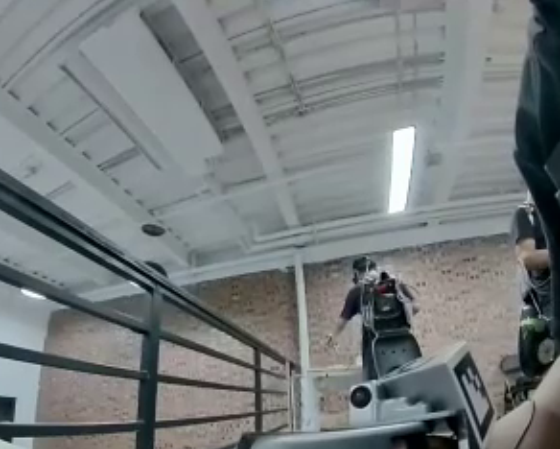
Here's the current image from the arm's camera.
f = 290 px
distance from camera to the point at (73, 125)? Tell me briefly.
Roughly 3.07 meters from the viewpoint.
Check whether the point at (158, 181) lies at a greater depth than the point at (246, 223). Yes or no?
No
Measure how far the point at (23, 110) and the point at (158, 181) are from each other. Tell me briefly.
2.06 meters or so.
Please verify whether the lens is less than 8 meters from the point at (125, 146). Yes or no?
Yes
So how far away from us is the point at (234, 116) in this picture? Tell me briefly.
I'd say 3.62 meters.
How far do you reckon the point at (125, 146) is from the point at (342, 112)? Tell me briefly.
My estimate is 2.74 meters.
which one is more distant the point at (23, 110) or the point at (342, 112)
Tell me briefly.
the point at (342, 112)
